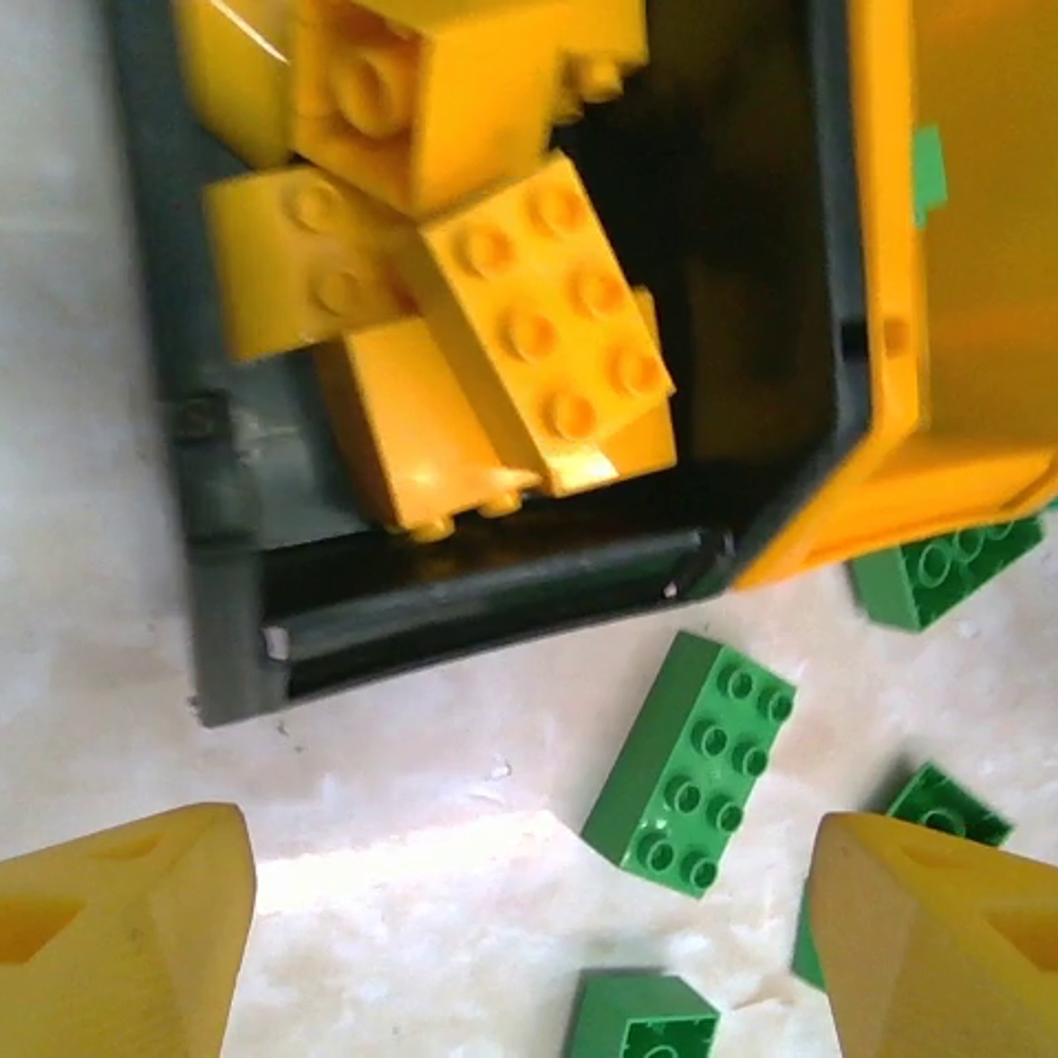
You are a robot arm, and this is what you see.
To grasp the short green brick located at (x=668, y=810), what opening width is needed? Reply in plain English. I'd estimate 3.6 centimeters.
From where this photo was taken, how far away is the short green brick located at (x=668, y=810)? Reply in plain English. About 22.4 centimeters.
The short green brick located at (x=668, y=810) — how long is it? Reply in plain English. I'd put the short green brick located at (x=668, y=810) at 6.2 centimeters.
